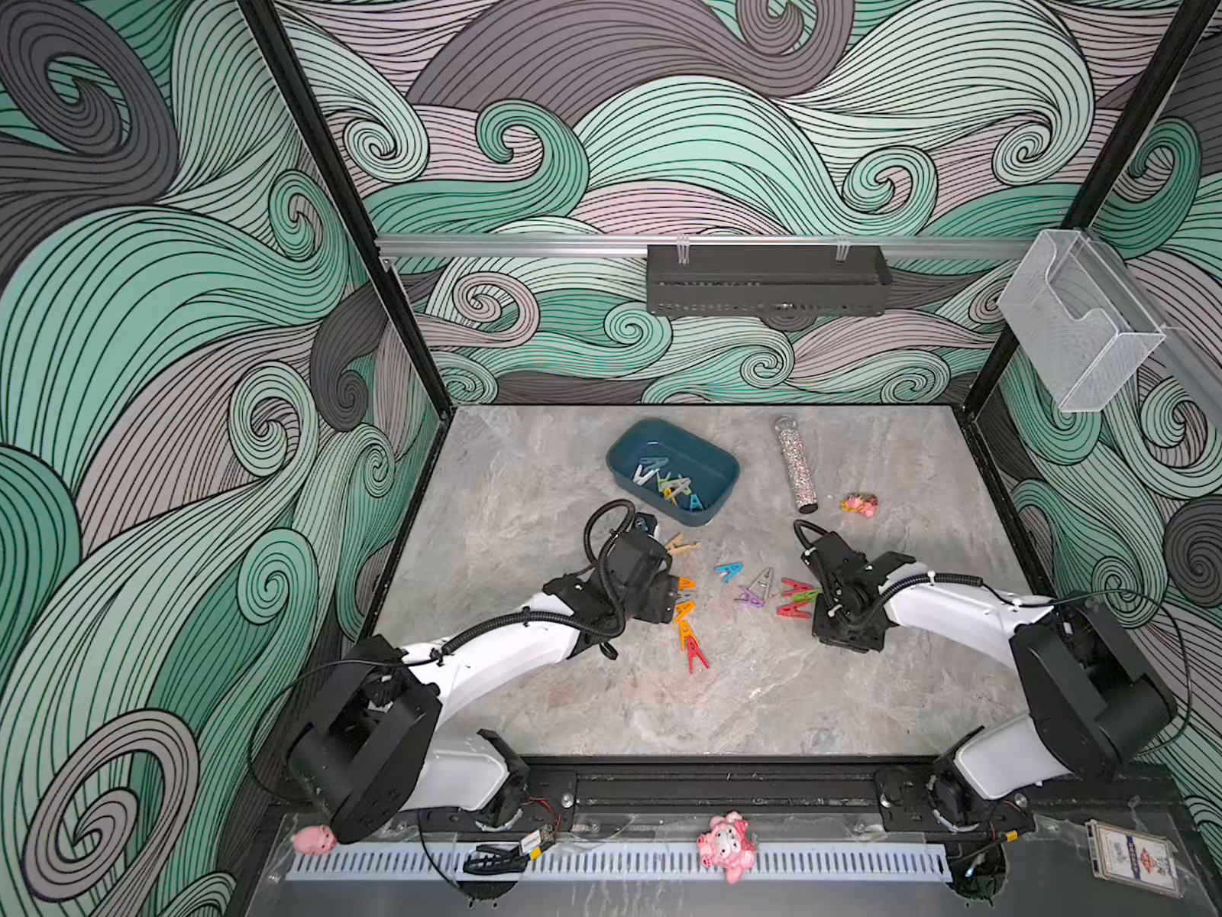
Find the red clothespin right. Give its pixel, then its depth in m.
(792, 587), 0.952 m
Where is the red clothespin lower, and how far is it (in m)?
(694, 649), 0.878 m
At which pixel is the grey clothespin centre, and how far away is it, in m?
(762, 587), 0.950 m
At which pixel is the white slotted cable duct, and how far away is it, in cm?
(415, 862), 71.1 cm
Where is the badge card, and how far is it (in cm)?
(1149, 863), 68.9 cm
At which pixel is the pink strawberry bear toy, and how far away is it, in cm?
(858, 502), 103.6 cm
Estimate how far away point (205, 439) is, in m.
0.654
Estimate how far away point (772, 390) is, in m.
1.240
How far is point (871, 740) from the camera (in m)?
0.803
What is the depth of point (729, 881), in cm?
67.6
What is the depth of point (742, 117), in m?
0.828
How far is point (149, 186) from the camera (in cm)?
58.6
